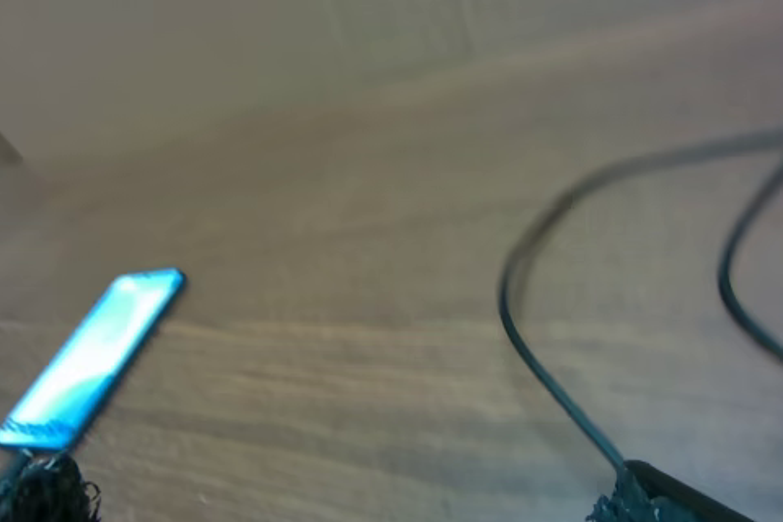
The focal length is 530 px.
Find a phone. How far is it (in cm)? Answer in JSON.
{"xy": [53, 415], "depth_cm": 34.4}
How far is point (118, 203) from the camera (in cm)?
60.8
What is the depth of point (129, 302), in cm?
41.4
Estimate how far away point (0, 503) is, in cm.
7.1
